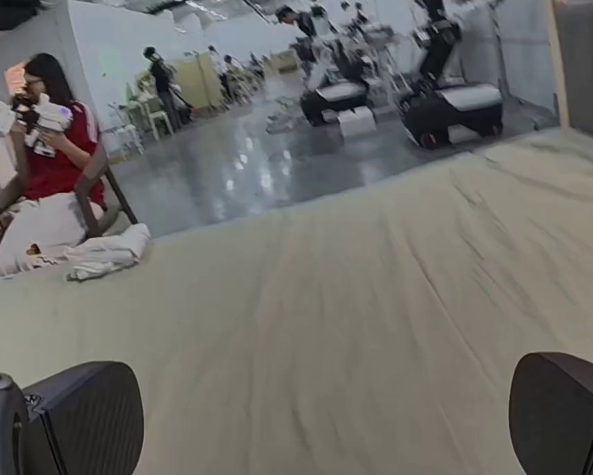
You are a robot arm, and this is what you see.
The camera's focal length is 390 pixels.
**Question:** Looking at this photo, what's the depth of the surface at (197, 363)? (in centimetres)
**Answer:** About 54.0 cm.

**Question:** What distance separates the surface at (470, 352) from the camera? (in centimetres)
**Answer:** The camera is 42.2 cm from the surface at (470, 352).

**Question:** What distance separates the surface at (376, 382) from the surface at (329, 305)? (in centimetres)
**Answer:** About 17.3 cm.

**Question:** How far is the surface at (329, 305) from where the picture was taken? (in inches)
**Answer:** Maybe 23.1 in.

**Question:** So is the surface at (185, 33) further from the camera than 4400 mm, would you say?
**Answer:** Yes

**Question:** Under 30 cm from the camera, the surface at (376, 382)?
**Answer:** No

